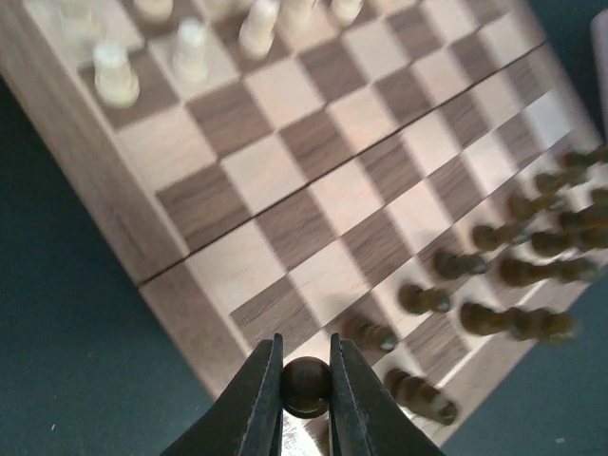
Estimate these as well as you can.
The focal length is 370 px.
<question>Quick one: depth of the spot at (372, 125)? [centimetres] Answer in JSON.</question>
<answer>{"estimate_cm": 19.2}</answer>
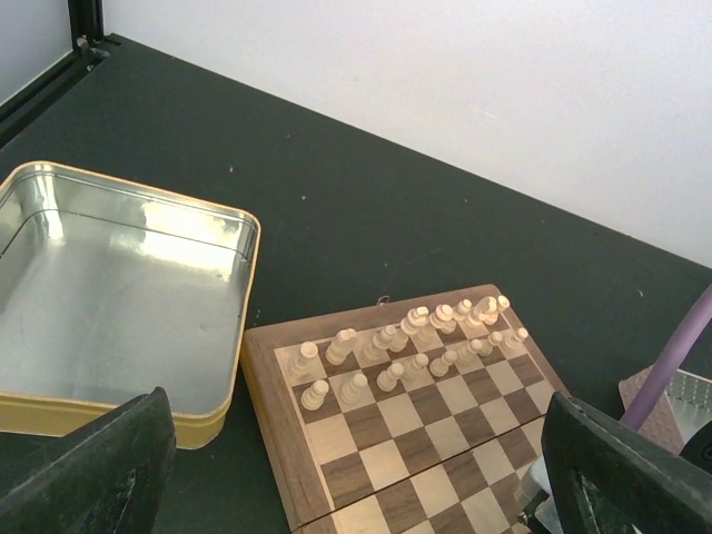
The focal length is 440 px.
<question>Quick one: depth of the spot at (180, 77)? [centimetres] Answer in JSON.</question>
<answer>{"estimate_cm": 56.4}</answer>
